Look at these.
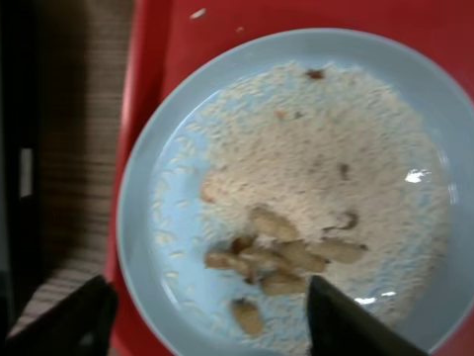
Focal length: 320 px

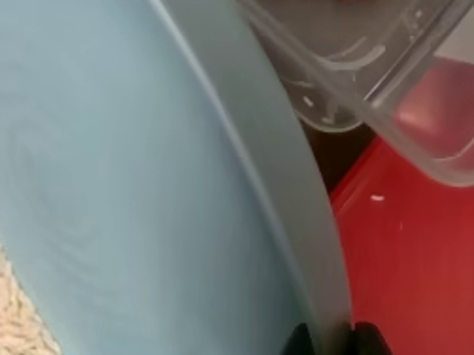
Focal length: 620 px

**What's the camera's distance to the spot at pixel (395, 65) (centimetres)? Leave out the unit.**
27.8

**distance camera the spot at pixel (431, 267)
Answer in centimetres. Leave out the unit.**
31.5

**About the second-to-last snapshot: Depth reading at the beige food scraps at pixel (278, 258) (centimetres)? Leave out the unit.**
16.6

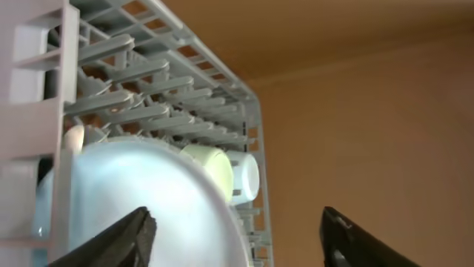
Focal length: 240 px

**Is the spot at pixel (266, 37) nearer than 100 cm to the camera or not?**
yep

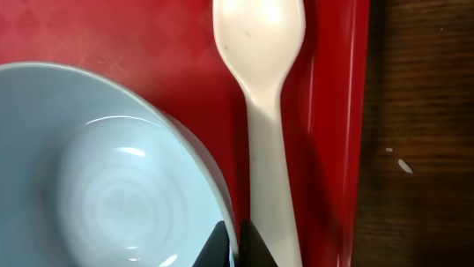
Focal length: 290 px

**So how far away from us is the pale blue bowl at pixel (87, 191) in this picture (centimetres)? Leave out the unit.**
12.8

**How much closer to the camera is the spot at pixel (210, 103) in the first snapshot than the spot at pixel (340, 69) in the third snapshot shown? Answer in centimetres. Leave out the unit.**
54.0

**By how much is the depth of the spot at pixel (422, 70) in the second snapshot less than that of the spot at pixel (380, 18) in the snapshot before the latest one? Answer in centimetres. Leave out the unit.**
25.7

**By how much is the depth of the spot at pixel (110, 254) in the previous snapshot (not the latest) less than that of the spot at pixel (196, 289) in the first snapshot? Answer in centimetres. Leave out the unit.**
10.9

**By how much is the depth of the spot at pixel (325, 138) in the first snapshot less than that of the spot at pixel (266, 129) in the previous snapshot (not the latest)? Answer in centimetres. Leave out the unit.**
58.5

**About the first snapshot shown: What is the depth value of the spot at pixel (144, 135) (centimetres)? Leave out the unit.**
14.2

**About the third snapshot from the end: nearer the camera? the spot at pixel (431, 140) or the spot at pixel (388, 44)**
spot at pixel (431, 140)

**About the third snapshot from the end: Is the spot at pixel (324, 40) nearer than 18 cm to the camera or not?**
nope

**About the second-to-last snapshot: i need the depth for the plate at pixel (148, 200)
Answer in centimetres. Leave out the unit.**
17.5

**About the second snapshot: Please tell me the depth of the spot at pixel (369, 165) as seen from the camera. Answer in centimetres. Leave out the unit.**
28.9

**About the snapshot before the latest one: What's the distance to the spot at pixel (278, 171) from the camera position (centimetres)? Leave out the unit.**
71.9

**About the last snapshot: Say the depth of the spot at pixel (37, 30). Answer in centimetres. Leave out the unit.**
12.9

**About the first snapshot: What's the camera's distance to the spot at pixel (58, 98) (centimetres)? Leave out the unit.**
15.8

